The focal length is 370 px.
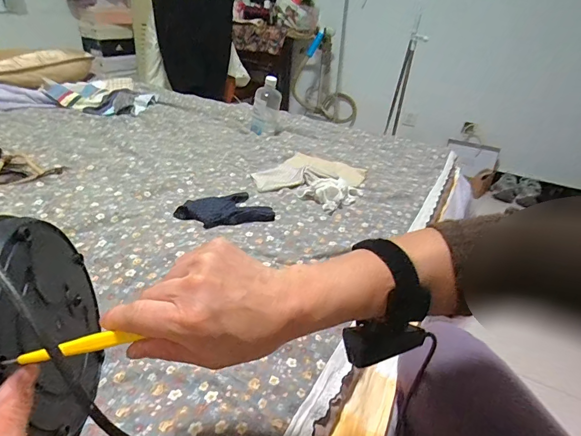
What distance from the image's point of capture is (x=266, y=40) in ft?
7.72

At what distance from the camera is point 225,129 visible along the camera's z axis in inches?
43.56

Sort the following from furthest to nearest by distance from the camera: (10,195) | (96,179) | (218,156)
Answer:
(218,156), (96,179), (10,195)

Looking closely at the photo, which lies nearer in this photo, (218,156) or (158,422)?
(158,422)

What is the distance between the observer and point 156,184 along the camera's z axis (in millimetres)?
732

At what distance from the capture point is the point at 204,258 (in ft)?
0.82

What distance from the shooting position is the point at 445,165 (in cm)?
95.5

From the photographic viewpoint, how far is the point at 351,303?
273mm

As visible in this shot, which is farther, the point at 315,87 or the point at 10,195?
the point at 315,87

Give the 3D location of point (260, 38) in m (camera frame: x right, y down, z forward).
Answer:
(-0.189, -1.142, 2.334)

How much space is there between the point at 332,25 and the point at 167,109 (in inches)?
65.59

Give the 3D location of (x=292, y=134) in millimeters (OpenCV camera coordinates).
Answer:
(5, -250, 1101)

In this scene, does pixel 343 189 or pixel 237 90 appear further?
pixel 237 90

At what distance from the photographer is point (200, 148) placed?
0.94m

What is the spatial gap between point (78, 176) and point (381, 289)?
667 millimetres

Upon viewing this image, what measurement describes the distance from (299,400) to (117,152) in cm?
74.3

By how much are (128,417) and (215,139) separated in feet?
2.58

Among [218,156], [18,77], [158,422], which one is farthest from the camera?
[18,77]

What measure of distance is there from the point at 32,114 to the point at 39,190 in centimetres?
56.6

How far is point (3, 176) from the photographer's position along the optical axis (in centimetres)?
70.6

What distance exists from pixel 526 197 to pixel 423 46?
119.1 cm

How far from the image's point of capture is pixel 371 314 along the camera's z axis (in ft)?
0.93

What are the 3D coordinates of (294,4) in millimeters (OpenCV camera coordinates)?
(28, -1387, 2383)
